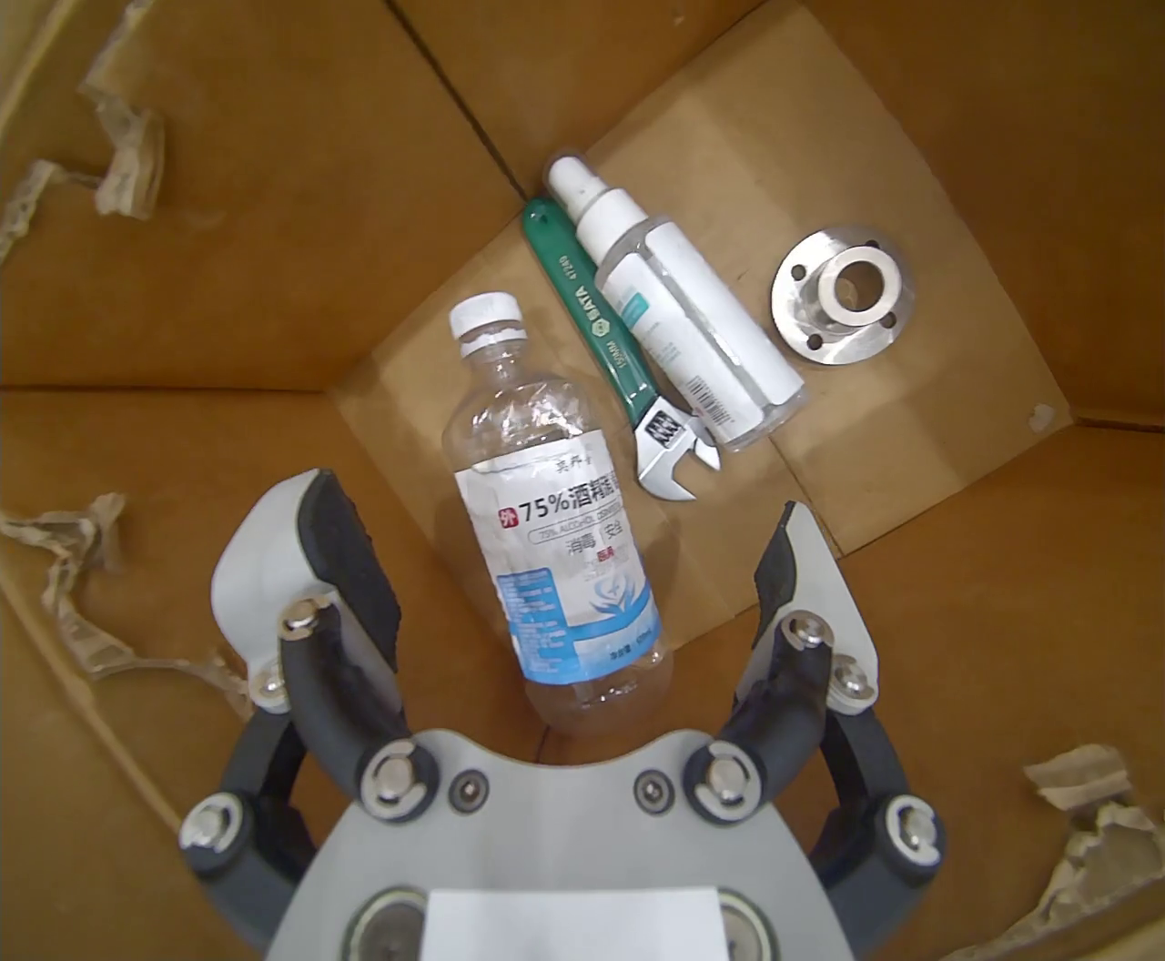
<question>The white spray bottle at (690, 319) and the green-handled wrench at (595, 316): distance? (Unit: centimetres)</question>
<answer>4.9 cm</answer>
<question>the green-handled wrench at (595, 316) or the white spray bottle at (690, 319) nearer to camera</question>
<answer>The white spray bottle</answer>
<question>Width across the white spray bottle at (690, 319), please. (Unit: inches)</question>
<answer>1.5 in</answer>
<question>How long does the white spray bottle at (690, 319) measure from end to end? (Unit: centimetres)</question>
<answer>14.4 cm</answer>
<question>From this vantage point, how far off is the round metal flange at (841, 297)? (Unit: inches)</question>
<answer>7.2 in</answer>
